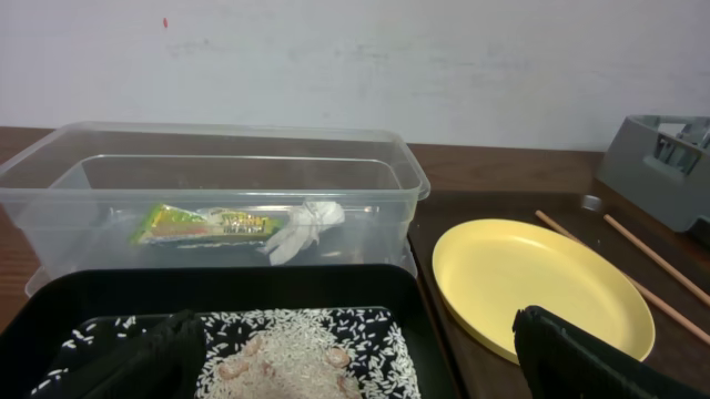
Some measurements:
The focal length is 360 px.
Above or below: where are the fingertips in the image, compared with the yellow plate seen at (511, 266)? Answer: below
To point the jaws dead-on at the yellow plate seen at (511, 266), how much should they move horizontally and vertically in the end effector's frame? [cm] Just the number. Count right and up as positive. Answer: 15.4, -14.6
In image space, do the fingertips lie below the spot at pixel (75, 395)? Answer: no
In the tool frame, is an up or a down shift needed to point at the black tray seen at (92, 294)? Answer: down
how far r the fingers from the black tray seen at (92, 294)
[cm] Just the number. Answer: 25.7
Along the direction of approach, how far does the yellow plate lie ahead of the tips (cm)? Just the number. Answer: 22.4
